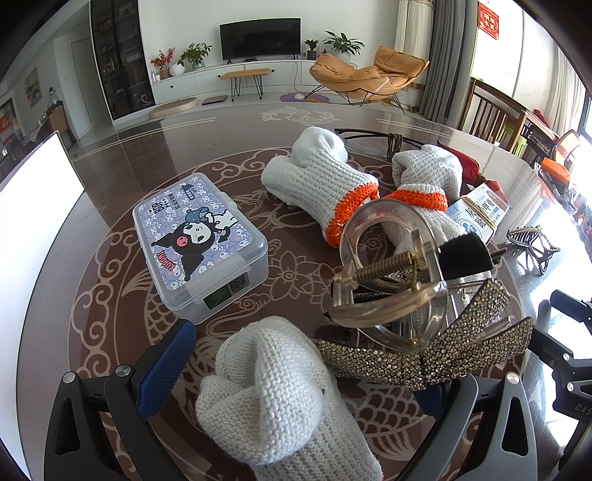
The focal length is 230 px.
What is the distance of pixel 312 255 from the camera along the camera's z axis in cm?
16.5

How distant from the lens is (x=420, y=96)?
5.558 ft

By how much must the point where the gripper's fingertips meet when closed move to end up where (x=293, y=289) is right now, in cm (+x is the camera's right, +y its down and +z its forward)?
(0.4, -0.6, 1.8)

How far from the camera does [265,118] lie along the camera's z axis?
0.343 m

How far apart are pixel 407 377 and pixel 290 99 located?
211.4 centimetres

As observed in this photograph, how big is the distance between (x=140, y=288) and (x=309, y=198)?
0.481 feet

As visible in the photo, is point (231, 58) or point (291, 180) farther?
point (231, 58)

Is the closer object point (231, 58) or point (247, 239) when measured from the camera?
point (247, 239)

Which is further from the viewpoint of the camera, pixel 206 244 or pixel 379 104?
pixel 379 104

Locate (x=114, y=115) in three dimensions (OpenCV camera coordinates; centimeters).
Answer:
(-214.6, -159.7, 188.5)

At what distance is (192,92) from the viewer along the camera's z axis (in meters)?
1.924

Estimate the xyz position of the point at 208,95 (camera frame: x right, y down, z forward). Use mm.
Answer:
(-842, -1579, 1969)

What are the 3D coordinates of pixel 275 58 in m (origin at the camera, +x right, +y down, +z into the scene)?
(-0.131, -1.922, 1.810)

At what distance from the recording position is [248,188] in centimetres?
21.4

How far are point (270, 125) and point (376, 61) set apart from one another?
184.9 centimetres

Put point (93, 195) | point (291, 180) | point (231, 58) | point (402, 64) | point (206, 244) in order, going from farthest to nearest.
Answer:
point (231, 58)
point (402, 64)
point (93, 195)
point (291, 180)
point (206, 244)

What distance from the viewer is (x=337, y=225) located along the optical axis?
0.160 meters

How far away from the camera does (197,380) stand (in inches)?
4.29

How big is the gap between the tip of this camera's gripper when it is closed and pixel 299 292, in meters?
0.018

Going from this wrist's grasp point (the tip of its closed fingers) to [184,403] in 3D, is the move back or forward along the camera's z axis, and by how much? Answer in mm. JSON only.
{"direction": "back", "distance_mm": 31}

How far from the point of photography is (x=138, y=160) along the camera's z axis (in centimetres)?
28.4

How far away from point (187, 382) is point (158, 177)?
23.9cm

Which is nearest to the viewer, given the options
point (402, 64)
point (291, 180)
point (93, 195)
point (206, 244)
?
point (206, 244)

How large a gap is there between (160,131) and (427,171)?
434 millimetres

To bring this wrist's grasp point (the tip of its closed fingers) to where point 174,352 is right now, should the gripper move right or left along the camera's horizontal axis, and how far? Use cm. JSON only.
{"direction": "left", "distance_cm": 4.8}

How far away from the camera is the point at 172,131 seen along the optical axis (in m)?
0.340

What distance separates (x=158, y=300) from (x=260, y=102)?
7.117 feet
